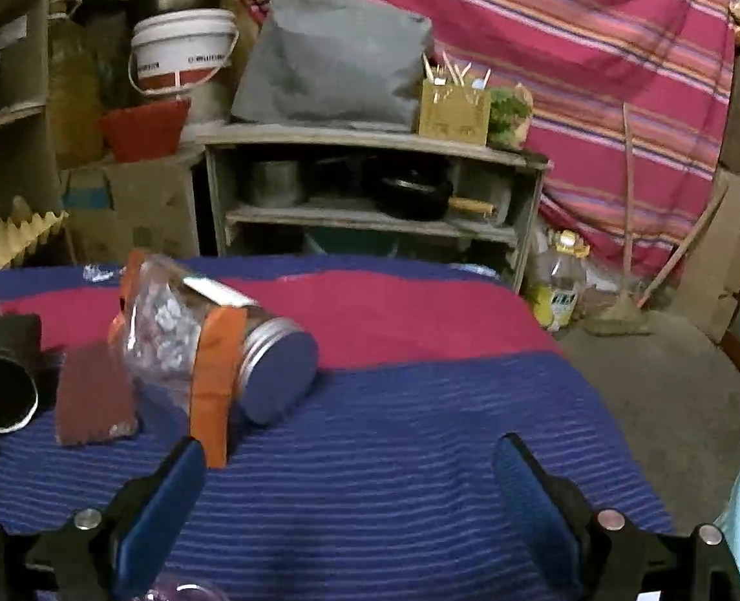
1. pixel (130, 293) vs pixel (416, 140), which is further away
Pixel (416, 140).
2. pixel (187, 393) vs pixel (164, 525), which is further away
Pixel (187, 393).
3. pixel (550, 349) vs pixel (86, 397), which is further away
Pixel (550, 349).
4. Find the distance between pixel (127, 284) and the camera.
201 mm.
